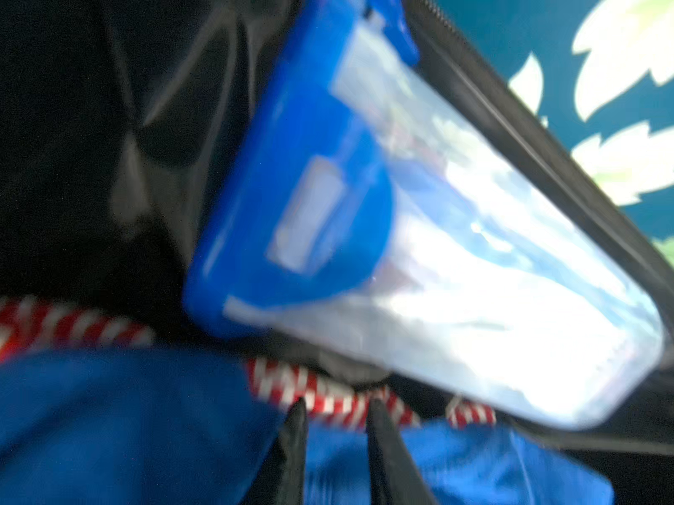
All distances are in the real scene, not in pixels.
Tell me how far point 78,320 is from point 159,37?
0.086 metres

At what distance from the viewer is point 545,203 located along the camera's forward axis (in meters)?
0.126

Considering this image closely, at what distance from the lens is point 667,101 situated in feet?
0.362

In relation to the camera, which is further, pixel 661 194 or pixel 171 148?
pixel 661 194

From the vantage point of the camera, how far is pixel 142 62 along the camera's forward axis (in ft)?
0.301

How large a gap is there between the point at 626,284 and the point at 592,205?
5.1 cm

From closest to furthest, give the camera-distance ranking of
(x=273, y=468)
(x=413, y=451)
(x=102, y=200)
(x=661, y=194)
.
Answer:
1. (x=273, y=468)
2. (x=102, y=200)
3. (x=413, y=451)
4. (x=661, y=194)

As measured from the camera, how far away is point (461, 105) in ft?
0.359

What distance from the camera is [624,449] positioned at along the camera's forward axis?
6.31 inches

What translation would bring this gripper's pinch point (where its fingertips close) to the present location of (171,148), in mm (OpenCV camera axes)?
(-59, -87, 9)

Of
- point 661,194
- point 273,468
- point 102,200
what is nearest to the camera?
point 273,468

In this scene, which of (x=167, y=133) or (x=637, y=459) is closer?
(x=167, y=133)

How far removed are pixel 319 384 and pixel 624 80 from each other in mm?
164

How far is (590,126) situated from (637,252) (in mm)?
61

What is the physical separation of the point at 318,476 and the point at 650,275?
178 mm

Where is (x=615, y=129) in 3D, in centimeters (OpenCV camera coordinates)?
(12.5, -5.1, 12.5)

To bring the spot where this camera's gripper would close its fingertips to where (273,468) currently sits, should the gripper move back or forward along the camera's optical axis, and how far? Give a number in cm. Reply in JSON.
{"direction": "back", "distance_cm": 2.9}

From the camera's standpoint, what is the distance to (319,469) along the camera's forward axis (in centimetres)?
9.9

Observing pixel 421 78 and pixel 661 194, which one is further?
pixel 661 194

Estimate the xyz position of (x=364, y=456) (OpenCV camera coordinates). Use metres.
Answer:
(0.011, 0.073, 0.107)

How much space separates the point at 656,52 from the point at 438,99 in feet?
0.254

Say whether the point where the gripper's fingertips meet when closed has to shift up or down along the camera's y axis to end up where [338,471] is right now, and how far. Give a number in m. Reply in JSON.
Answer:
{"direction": "down", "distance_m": 0.022}

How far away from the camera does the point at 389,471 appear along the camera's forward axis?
6.3cm

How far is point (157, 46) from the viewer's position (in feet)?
0.301

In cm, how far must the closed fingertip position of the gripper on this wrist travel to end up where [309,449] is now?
1.8

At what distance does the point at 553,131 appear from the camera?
5.39 inches

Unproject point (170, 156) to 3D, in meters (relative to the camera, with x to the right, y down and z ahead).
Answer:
(-0.060, -0.032, 0.103)
